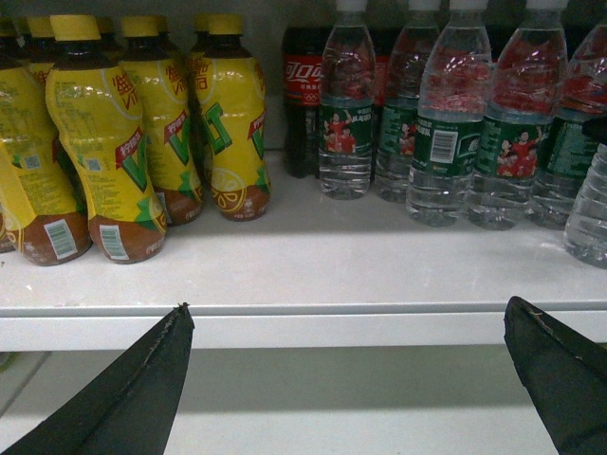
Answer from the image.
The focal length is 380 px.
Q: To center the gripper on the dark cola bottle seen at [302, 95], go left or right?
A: left
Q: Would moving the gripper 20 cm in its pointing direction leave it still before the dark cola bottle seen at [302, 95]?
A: yep
